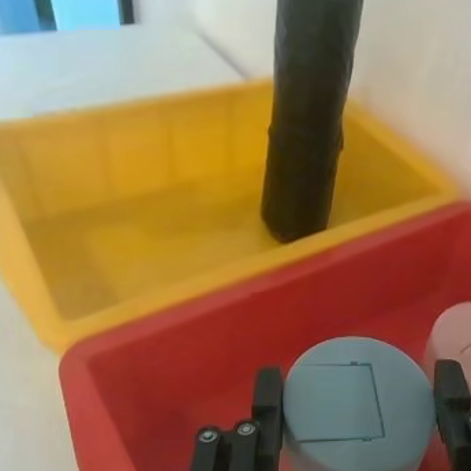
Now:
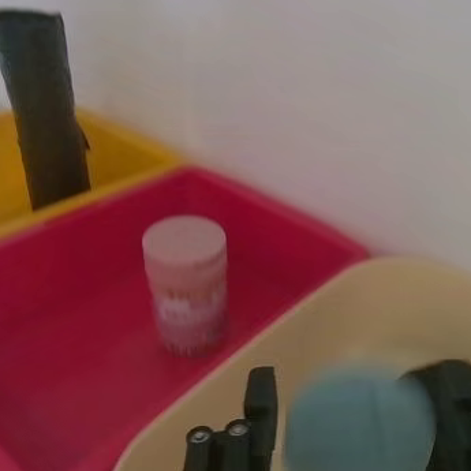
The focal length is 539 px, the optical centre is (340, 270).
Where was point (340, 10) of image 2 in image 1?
out of view
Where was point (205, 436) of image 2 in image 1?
on the gripper
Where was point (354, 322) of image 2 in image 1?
out of view
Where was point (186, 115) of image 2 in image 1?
out of view
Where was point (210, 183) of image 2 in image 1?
out of view
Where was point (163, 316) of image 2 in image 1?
hidden
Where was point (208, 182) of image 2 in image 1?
out of view
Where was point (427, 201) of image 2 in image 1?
out of view
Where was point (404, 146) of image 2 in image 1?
out of view
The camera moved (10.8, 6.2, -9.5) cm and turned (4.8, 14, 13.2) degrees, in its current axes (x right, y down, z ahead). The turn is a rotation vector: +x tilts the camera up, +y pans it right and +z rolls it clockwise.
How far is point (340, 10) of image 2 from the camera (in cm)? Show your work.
In image 1: out of view, so can't triangulate
Estimated depth ≈ 32.0 cm
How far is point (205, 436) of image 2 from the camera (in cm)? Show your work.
In image 1: it moves with the camera, so can't triangulate
Estimated depth ≈ 14.9 cm
